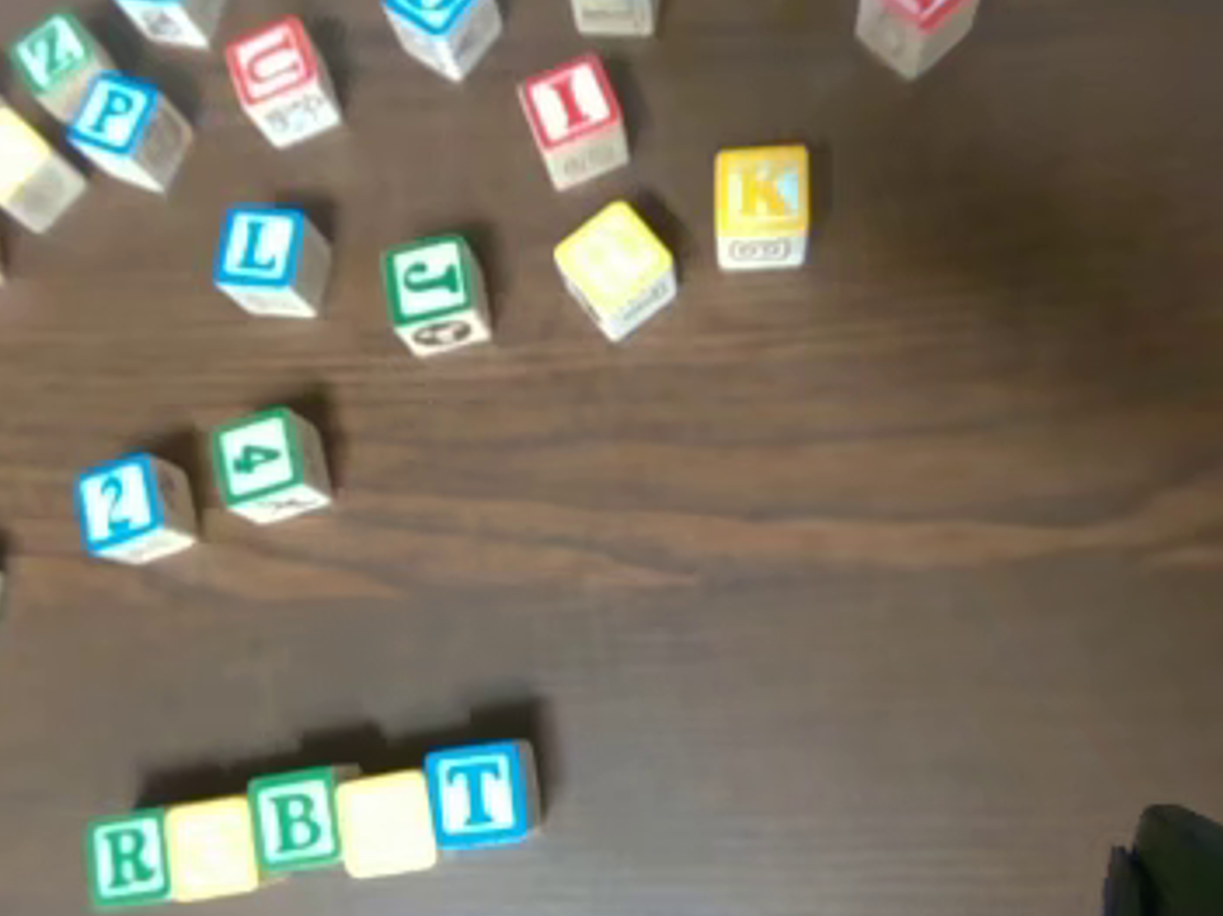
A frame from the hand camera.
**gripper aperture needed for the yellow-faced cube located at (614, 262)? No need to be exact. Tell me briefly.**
It's about 3 cm across.

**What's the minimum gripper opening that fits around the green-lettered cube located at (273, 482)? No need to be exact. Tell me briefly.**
Approximately 4 cm.

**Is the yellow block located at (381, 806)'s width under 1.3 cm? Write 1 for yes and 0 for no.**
0

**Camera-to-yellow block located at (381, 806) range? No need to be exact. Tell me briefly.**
Roughly 36 cm.

